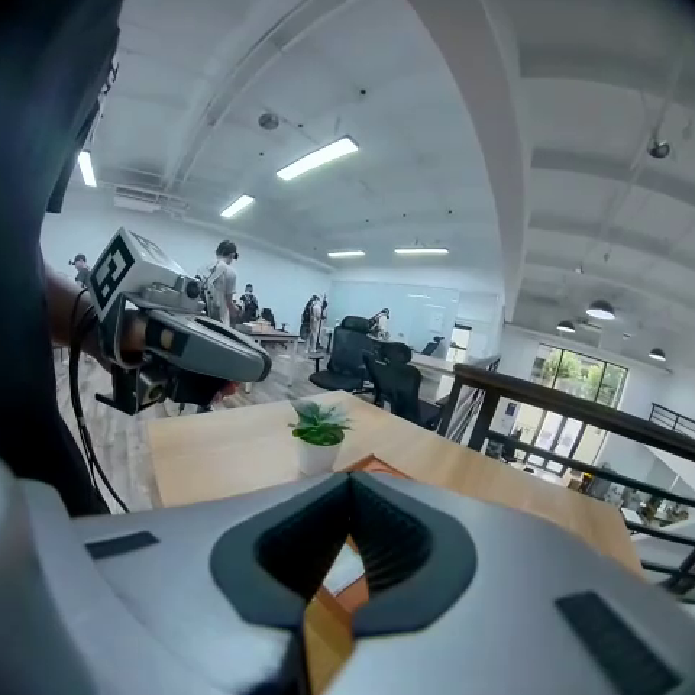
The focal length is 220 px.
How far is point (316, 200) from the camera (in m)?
4.18
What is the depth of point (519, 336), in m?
5.58
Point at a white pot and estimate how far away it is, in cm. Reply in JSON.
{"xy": [314, 459], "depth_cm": 43.9}
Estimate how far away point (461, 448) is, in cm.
69.7
